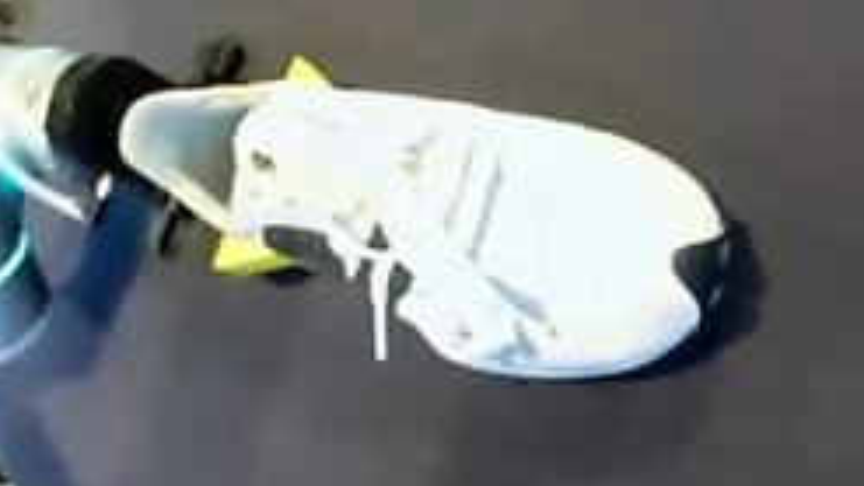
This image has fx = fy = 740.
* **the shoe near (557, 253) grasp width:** 92 millimetres
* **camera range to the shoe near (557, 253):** 249 millimetres
